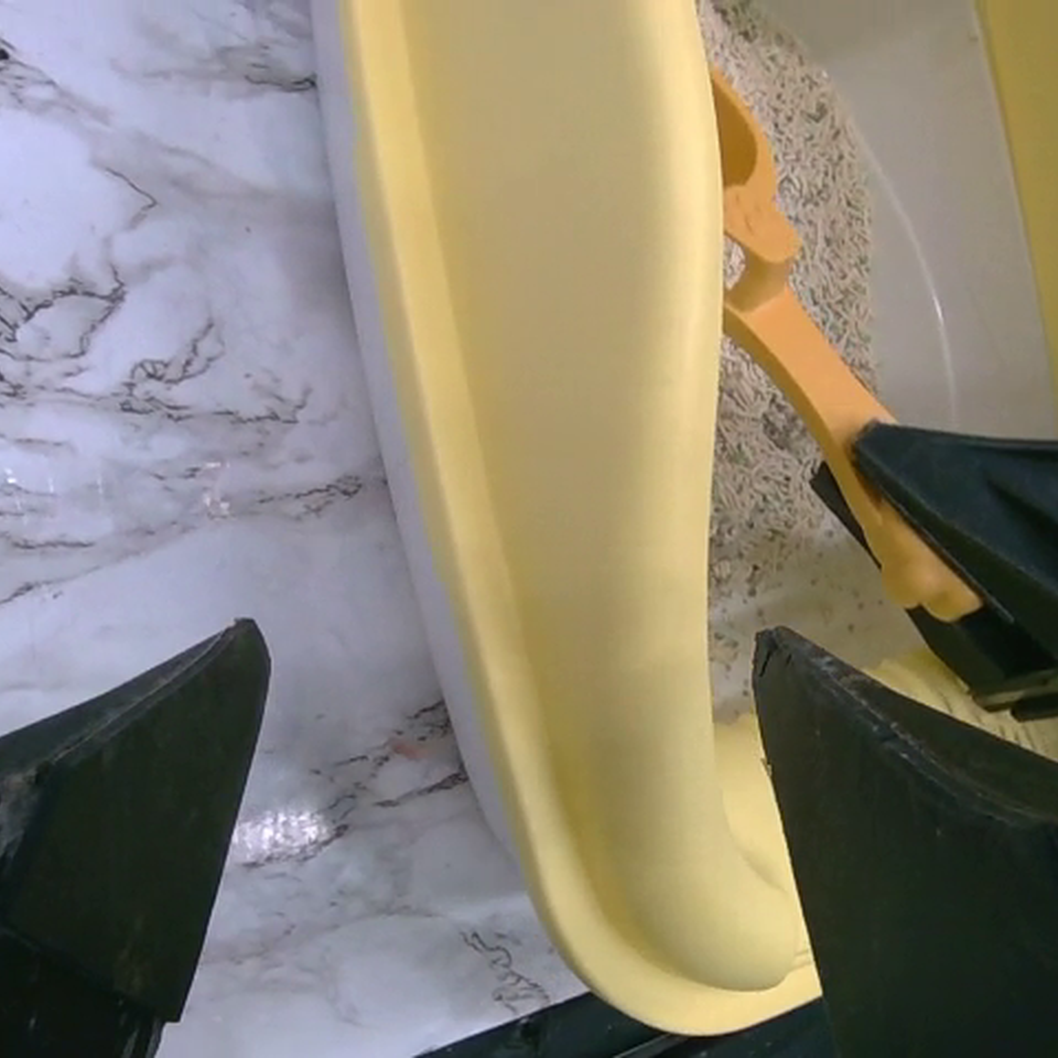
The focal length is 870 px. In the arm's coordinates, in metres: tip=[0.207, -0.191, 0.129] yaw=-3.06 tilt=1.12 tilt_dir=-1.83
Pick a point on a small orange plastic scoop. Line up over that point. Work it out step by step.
Small orange plastic scoop: pixel (765, 318)
Spot straight below the gripper: (290, 652)
Gap right in the image ~ 0.107 m
Gap up in the image ~ 0.095 m
Image right, in the arm's axes = (cos(yaw), sin(yaw)) = (cos(-3.06), sin(-3.06)) = (-0.997, -0.082)
Image up, in the arm's axes = (-sin(yaw), cos(yaw)) = (0.082, -0.997)
Move = gap right * image right + gap up * image up = 0.107 * (-0.997, -0.082) + 0.095 * (0.082, -0.997) = (-0.099, -0.103) m
Goal = tip + move = (0.207, -0.191) + (-0.099, -0.103) = (0.108, -0.294) m
Length of the move = sqrt((-0.099)**2 + (-0.103)**2) = 0.143 m
Lined up before the move (within 0.02 m)? 0.143 >= 0.02, so no
